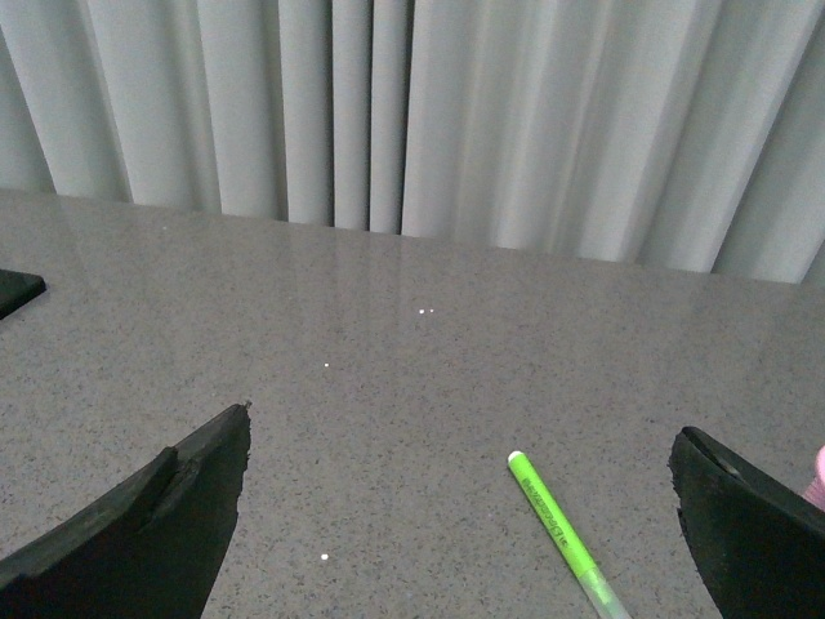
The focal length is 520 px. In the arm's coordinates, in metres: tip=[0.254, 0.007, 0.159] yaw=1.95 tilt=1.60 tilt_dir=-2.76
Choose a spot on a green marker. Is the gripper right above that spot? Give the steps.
Green marker: at (585, 570)
Spot straight below the gripper: below the image
Error right in the image ≈ 0.103 m
Error up in the image ≈ 0.121 m
Image right, in the arm's axes = (cos(yaw), sin(yaw)) = (cos(1.95), sin(1.95)) = (-0.370, 0.929)
Image up, in the arm's axes = (-sin(yaw), cos(yaw)) = (-0.929, -0.370)
Move = error right × image right + error up × image up = 0.103 × (-0.370, 0.929) + 0.121 × (-0.929, -0.370) = (-0.151, 0.051) m
New position = tip + move = (0.254, 0.007) + (-0.151, 0.051) = (0.103, 0.058) m
Distance to move = √((-0.151)² + 0.051²) = 0.159 m
Lined up (within 0.02 m)? 0.159 ≥ 0.02, so no
